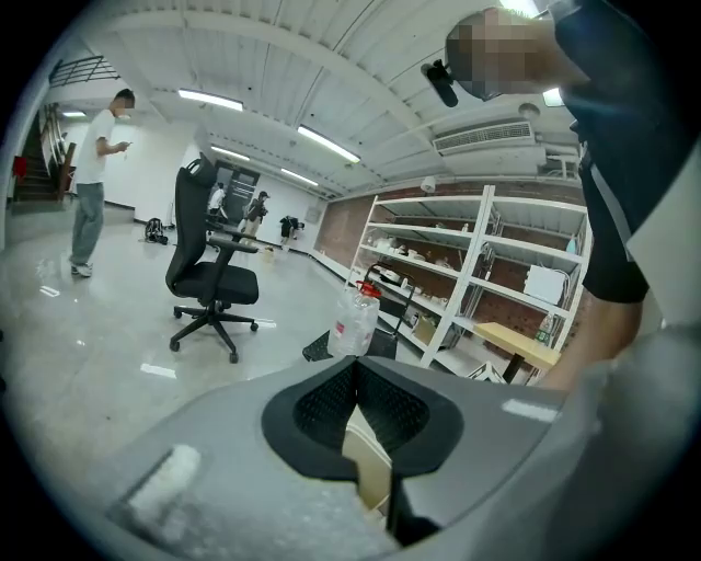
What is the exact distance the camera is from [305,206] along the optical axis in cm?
592.1

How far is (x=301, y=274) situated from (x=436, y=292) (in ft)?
8.802

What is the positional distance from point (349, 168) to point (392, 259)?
6.744ft

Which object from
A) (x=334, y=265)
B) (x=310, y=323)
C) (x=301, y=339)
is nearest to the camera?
(x=301, y=339)

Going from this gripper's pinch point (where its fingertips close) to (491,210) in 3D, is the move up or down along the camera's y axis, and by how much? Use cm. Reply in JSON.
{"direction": "up", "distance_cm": 80.4}

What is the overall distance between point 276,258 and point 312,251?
7.853ft

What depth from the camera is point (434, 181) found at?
196.6 cm

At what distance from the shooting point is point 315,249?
633.4 centimetres

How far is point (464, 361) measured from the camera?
1511mm

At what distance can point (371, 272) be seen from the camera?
2.834 metres

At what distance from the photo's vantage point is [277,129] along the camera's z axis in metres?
2.584

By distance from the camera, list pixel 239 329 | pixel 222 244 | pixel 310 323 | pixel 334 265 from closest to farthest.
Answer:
1. pixel 222 244
2. pixel 239 329
3. pixel 310 323
4. pixel 334 265

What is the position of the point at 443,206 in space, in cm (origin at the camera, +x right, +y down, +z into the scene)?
(121.6, -93.7, 195.0)

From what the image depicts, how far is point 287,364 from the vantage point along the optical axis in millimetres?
1003

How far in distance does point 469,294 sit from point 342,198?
489.2cm

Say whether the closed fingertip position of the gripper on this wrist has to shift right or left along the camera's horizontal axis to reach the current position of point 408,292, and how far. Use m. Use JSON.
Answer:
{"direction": "right", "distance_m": 0.695}

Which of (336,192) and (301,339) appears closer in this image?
(301,339)

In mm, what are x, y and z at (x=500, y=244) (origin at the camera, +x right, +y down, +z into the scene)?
(1389, -298, 1232)

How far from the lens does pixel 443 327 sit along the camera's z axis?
1.471 m

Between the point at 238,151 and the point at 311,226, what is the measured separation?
3581 mm

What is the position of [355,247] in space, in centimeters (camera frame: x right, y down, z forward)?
(9.0, -76.8, 423.4)

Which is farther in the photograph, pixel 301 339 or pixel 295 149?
pixel 295 149

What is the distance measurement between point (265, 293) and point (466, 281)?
7.417 ft

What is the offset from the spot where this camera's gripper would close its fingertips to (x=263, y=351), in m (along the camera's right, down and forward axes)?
(-0.630, 0.472, 0.914)

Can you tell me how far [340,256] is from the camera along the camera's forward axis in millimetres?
4785

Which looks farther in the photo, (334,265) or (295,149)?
(334,265)

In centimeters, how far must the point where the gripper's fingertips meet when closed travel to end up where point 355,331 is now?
89.7
